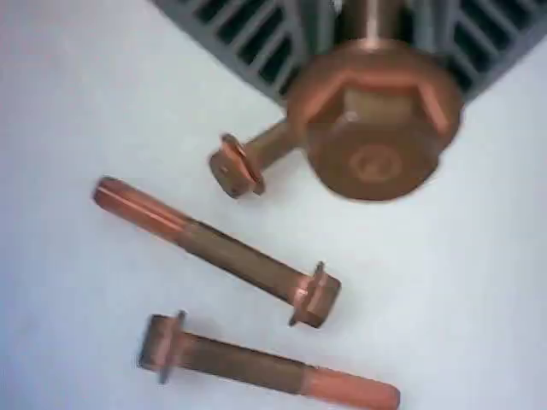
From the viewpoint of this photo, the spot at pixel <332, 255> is 10 in away.
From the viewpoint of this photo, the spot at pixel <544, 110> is 9 in away.
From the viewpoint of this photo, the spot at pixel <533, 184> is 9 in away.
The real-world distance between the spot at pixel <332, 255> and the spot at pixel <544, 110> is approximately 6 in.
